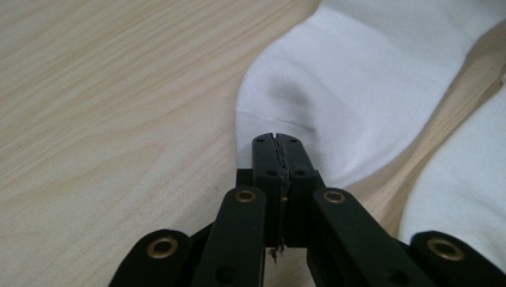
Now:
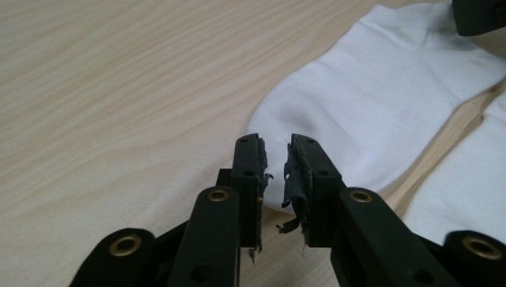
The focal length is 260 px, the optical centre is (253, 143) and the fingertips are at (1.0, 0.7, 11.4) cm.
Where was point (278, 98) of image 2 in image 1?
[265, 70]
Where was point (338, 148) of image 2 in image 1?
[337, 122]
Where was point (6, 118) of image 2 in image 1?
out of view
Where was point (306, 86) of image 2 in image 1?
[294, 54]
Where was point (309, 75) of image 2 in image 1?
[297, 41]
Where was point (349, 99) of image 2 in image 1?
[343, 64]
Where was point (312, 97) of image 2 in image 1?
[303, 65]
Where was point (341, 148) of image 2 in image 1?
[341, 122]
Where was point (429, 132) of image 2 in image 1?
[438, 91]
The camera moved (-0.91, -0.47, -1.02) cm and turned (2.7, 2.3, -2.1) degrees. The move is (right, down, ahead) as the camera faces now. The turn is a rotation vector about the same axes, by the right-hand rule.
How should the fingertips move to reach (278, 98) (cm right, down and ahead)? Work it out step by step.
In image 1: (265, 70)
Lens distortion: small
Without the rotation = (265, 70) rotated by (-2.7, -2.3, 2.1) degrees = (257, 83)
Disparity in x = 257 - 278 = -21 px
Pixels from centre = 257 - 253 = 4 px
Depth = (focal length * move right - pixels from centre * move ahead) / disparity = (260 * (-0.91) - 4 * (-1.02)) / (-21) = (-236.6 - (-4.08)) / (-21) = -232.52 / (-21) = 11.1 cm
Right of the camera = (x - centre x) * depth / focal length = (278 - 253) * 11.1 / 260 = 1.1 cm
Down from the camera = (y - centre y) * depth / focal length = (98 - 143) * 11.1 / 260 = -1.9 cm
From the fingertips = (right, down, depth) - fingertips = (1.1, -1.9, 11.1) - (1.0, 0.7, 11.4) = (0.1, -2.6, -0.3) cm
Between the fingers? no
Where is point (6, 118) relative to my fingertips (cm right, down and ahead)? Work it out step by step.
In image 1: out of view, so can't triangulate
Estimated depth ≈ 13.9 cm
Right of the camera = (x - centre x) * depth / focal length = (6 - 253) * 13.9 / 260 = -13.2 cm
Down from the camera = (y - centre y) * depth / focal length = (118 - 143) * 13.9 / 260 = -1.3 cm
From the fingertips = (right, down, depth) - fingertips = (-13.2, -1.3, 13.9) - (1.0, 0.7, 11.4) = (-14.2, -2.0, 2.5) cm
Between the fingers? no
